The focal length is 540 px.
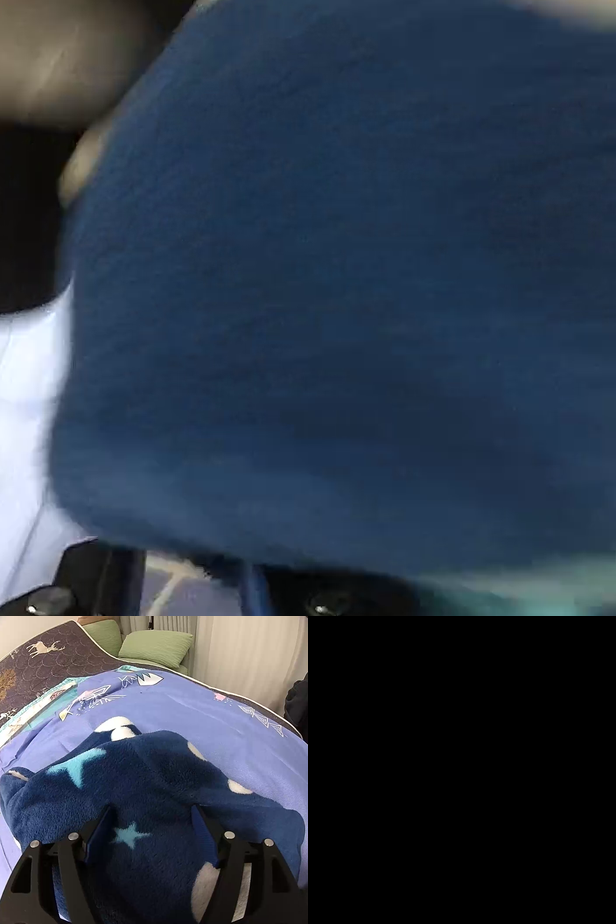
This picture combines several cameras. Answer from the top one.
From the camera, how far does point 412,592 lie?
85 mm

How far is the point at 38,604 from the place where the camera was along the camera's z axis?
0.07 m

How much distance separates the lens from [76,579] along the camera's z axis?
0.263ft

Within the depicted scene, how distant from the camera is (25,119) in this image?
0.08m

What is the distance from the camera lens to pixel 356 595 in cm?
8.1

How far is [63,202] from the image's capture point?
98 mm

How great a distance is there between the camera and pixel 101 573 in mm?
82

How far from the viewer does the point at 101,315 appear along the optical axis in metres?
0.07
